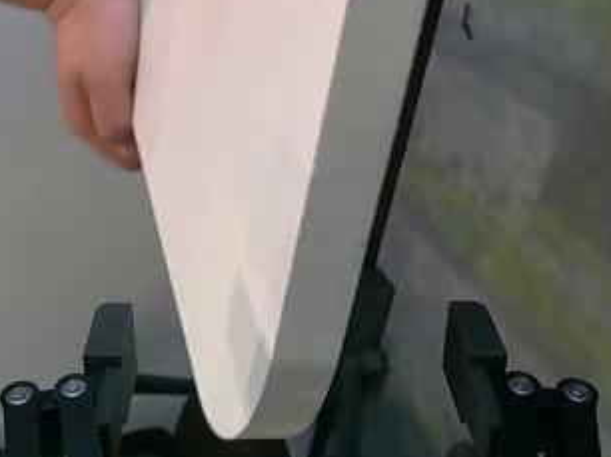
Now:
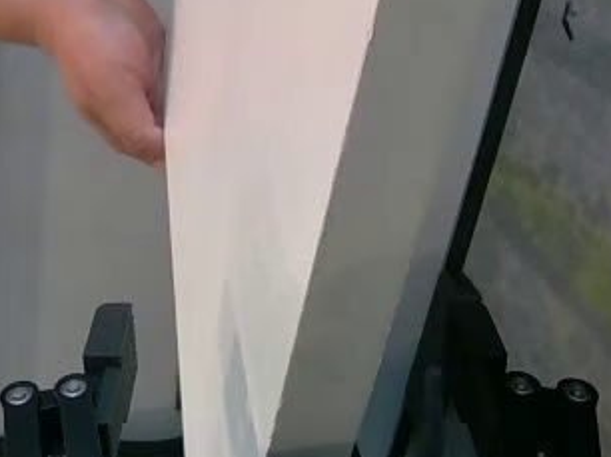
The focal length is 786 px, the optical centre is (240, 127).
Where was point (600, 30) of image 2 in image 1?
[495, 29]
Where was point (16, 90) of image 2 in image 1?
out of view
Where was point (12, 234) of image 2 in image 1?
out of view
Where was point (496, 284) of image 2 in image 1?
[407, 274]
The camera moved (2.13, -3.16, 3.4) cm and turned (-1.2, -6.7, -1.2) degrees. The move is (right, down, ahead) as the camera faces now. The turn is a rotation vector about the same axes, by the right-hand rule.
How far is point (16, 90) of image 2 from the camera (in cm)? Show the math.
Same point in image 1: out of view, so can't triangulate
Depth by eye ≈ 134.5 cm
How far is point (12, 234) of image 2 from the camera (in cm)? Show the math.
Same point in image 1: out of view, so can't triangulate
Depth by eye ≈ 144.9 cm
